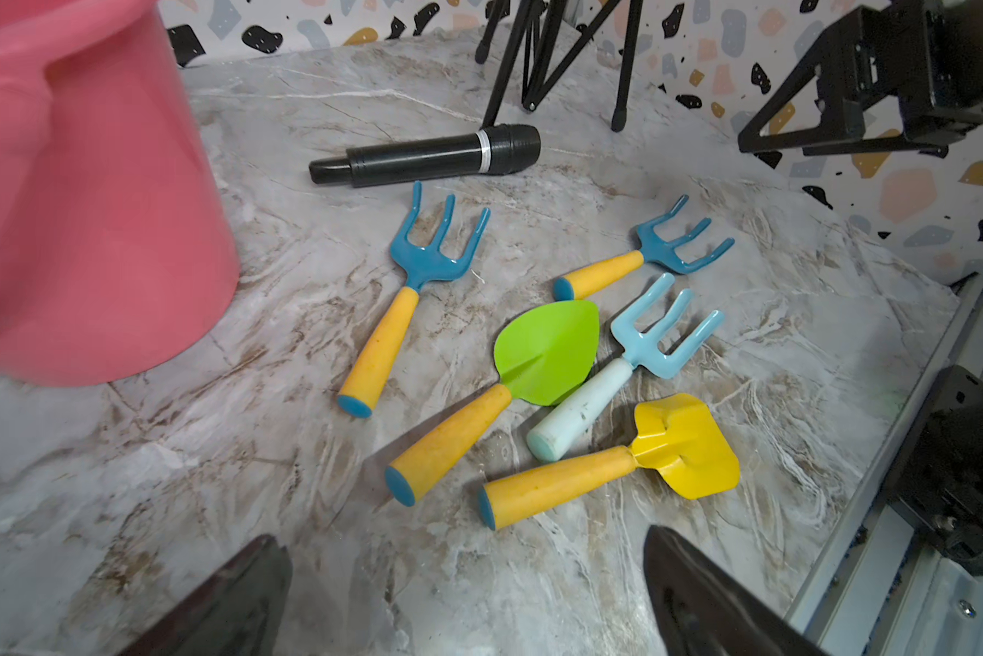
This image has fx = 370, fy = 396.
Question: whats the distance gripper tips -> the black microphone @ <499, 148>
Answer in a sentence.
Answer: The black microphone is located 36.4 cm from the end effector's fingertips.

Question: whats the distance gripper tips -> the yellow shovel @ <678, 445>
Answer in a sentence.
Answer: The yellow shovel @ <678, 445> is located 21.1 cm from the end effector's fingertips.

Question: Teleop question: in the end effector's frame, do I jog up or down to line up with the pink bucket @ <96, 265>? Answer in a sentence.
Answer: To aim directly at the pink bucket @ <96, 265>, the end effector must shift, in its own frame, up.

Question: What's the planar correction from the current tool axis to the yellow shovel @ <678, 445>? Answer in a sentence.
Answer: In the gripper frame, pointing the fingers straight at the yellow shovel @ <678, 445> calls for a shift of 14.4 cm to the right and 8.3 cm down.

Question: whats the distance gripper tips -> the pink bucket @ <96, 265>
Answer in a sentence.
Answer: The pink bucket is located 20.5 cm from the end effector's fingertips.

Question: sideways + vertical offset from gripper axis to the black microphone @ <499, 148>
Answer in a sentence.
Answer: The alignment correction needed for the black microphone @ <499, 148> in gripper coordinates is 3.4 cm to the right and 8.3 cm up.

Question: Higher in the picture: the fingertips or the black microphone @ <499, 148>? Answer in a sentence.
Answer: The black microphone @ <499, 148> is higher in the picture.

